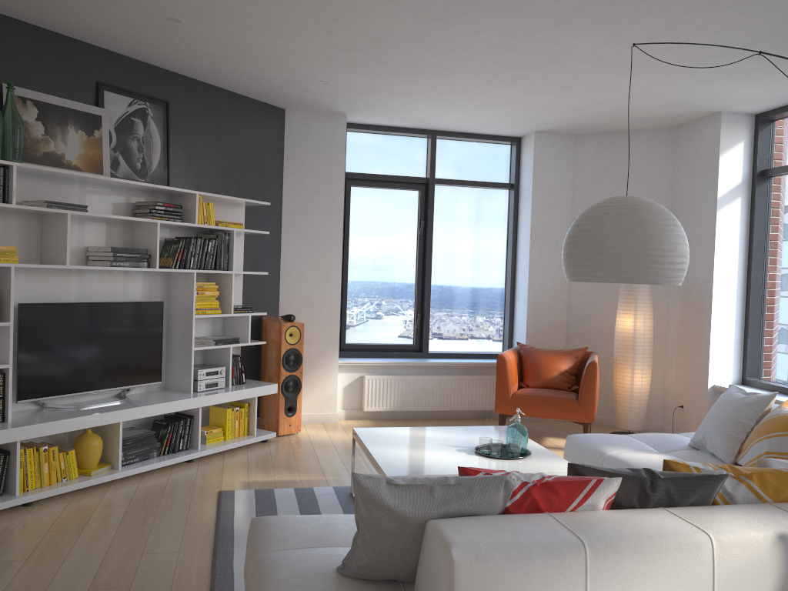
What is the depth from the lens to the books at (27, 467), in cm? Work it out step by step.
Edges: (26, 443), (28, 491)
Actual size parallel to the image plane ≈ 29.3 cm
Size in the image = sqrt((28 - 26)^2 + (491 - 443)^2) = 48 px
Focal length ≈ 680 px
Distance from the camera = focal length * actual size / size in the image = 680 * 29.3 / 48 = 415.1 cm
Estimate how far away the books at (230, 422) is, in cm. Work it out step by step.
Edges: (226, 404), (229, 439)
Actual size parallel to the image plane ≈ 29.3 cm
Size in the image = sqrt((229 - 226)^2 + (439 - 404)^2) = 35 px
Distance from the camera = focal length * actual size / size in the image = 680 * 29.3 / 35 = 569.3 cm
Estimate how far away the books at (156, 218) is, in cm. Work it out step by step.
Edges: (135, 215), (183, 220)
Actual size parallel to the image plane ≈ 35.9 cm
Size in the image = sqrt((183 - 135)^2 + (220 - 215)^2) = 48 px
Distance from the camera = focal length * actual size / size in the image = 680 * 35.9 / 48 = 508.6 cm
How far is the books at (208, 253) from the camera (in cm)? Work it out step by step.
Edges: (209, 238), (205, 270)
Actual size parallel to the image plane ≈ 25.6 cm
Size in the image = sqrt((209 - 205)^2 + (270 - 238)^2) = 32 px
Distance from the camera = focal length * actual size / size in the image = 680 * 25.6 / 32 = 544.0 cm
